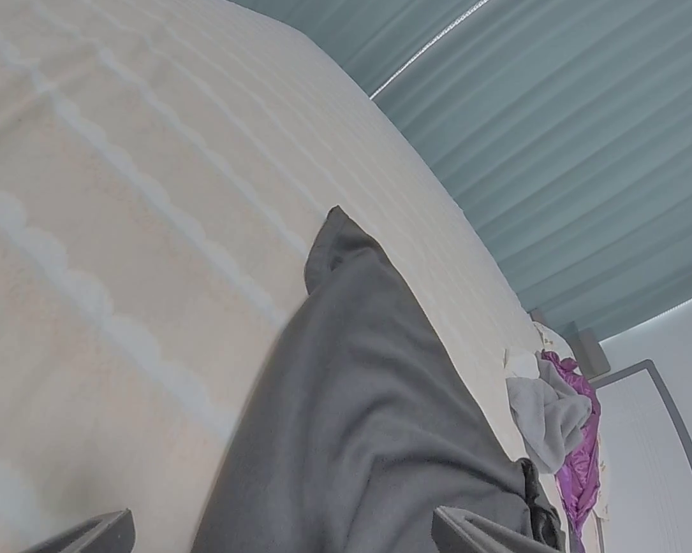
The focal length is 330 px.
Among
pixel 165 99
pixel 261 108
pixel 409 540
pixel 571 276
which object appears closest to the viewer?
pixel 409 540

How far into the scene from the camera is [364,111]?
878 millimetres

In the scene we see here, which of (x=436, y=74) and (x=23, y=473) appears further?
(x=436, y=74)

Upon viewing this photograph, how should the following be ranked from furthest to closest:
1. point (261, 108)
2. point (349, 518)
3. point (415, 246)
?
point (415, 246)
point (261, 108)
point (349, 518)

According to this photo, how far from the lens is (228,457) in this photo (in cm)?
11.4

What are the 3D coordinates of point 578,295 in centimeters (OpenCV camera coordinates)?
(124.4, 4.6, 163.6)

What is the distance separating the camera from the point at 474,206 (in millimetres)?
1575

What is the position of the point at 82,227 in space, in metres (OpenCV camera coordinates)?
(-0.118, -0.029, 0.125)

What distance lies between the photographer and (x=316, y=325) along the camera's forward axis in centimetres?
19.1

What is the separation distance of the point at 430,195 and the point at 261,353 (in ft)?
2.58

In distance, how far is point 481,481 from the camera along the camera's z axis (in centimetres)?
27.6

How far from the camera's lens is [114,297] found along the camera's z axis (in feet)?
0.39

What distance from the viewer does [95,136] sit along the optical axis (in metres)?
0.16

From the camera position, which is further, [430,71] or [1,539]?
[430,71]

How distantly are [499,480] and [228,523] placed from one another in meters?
0.32

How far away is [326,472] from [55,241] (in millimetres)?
167

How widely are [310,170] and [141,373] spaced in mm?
286

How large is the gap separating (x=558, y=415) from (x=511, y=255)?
4.213ft

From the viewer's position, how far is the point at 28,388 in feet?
0.25

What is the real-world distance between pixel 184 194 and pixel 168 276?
0.217 feet

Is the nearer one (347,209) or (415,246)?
(347,209)

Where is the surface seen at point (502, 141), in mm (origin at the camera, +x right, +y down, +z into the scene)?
(695, -610, 1427)

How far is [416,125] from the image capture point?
4.899 ft
